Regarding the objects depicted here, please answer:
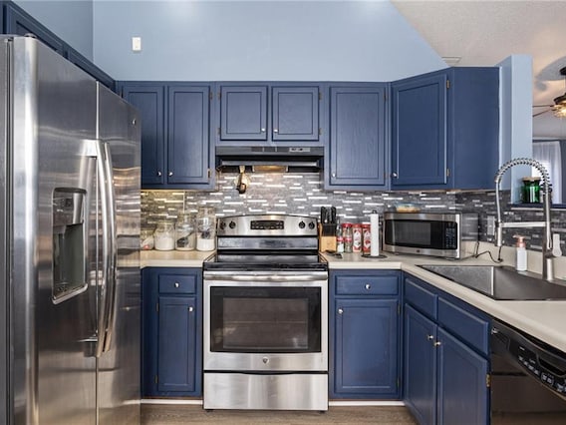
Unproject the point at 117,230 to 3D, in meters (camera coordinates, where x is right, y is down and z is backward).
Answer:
(-0.69, 0.08, -1.53)

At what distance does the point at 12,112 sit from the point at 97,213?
18.0 inches

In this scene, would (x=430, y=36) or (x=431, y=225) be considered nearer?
(x=431, y=225)

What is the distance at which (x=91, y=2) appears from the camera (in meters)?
2.92

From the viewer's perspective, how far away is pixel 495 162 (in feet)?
7.84

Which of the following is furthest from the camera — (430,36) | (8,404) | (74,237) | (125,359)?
(430,36)

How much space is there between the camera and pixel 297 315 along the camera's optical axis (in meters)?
2.28

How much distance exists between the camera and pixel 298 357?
7.42ft

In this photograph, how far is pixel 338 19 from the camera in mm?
2975

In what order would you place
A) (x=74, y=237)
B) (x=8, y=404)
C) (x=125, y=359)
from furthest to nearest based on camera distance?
(x=125, y=359)
(x=74, y=237)
(x=8, y=404)

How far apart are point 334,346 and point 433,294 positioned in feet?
2.47

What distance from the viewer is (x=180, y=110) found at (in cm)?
266

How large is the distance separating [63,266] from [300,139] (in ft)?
5.99

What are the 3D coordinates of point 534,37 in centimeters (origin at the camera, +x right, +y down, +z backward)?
(185, -129, -281)

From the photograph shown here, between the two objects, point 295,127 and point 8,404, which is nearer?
point 8,404

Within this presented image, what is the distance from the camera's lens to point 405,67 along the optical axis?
3016mm

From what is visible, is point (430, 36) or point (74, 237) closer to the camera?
point (74, 237)

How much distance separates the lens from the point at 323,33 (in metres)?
2.98

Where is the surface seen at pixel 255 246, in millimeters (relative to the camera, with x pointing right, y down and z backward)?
(-200, 249, -2688)

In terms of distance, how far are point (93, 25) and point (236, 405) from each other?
3030 mm

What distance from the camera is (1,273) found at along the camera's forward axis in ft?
3.46

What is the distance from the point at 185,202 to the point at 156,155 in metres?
0.47

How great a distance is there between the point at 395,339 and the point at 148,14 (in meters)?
3.02
